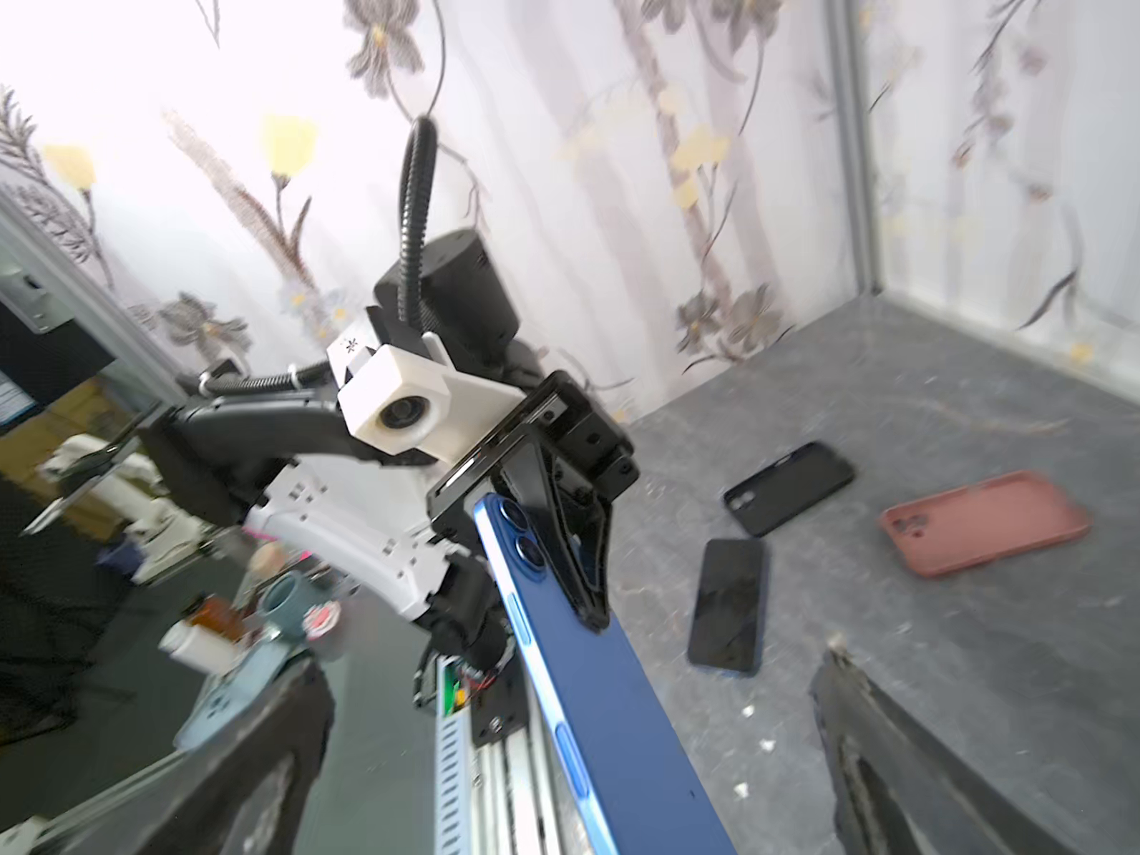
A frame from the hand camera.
Q: Would cropping away the left half of the photo leave the black case at 788,486 in it?
A: yes
Q: Is there more horizontal room between the black case at 788,486 and the left edge of the photo than between it and the right edge?
A: yes
